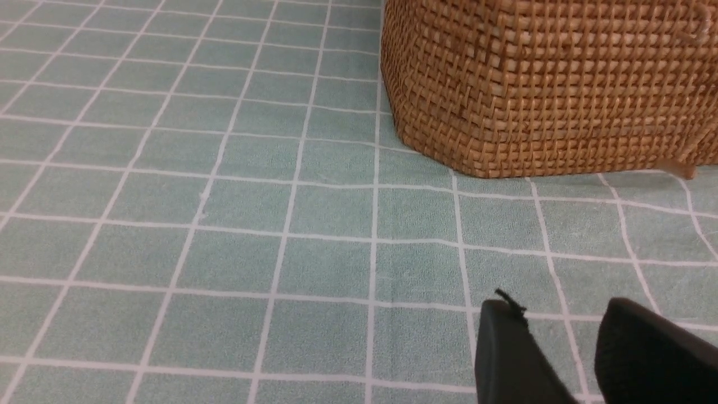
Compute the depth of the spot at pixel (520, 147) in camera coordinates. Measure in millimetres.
Around 296 millimetres.
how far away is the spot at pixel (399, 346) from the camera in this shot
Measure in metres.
It's about 0.228 metres away.
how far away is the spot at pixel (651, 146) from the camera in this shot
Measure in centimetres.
Looks like 31.0 centimetres.
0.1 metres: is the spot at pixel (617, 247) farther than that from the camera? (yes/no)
Yes
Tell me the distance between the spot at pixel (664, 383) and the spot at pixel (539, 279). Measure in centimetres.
17.0 centimetres or so.
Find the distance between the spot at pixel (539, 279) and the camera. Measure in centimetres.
26.1 centimetres.
